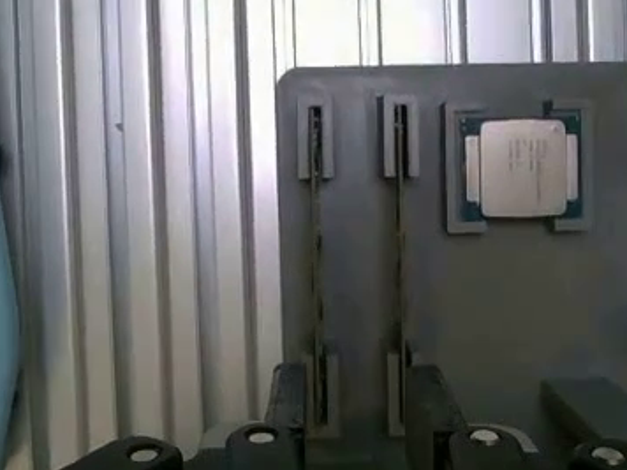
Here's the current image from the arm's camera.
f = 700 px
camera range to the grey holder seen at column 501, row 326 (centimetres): 32.0
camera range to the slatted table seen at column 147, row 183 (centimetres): 31.7
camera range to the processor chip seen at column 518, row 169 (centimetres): 30.0
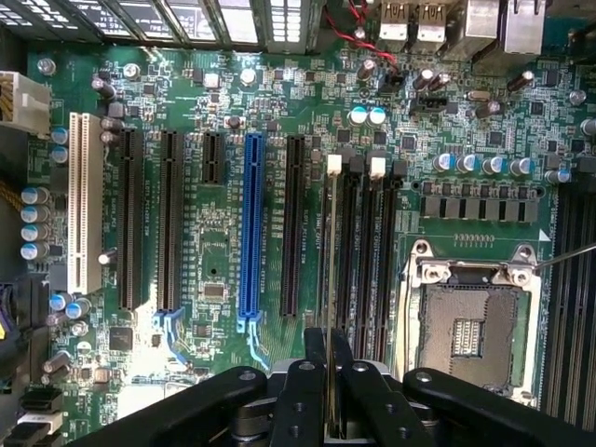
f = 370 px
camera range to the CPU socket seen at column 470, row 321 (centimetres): 19.3
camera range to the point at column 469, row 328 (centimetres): 19.3
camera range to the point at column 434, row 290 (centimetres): 19.0
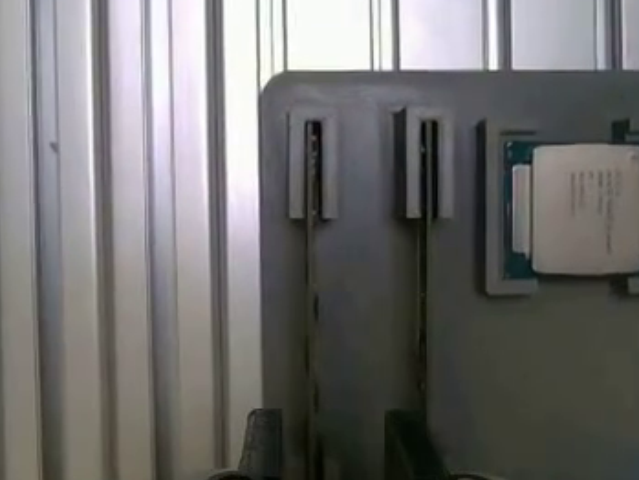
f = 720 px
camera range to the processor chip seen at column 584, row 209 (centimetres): 23.7
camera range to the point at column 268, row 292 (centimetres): 24.9
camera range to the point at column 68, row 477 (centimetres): 25.2
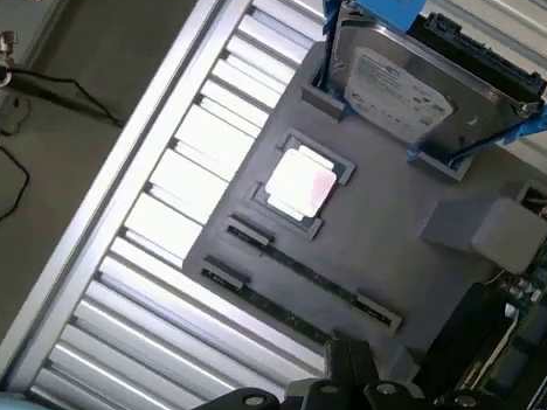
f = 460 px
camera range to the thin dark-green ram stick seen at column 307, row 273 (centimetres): 34.7
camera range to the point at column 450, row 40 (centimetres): 19.6
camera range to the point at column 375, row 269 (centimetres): 34.3
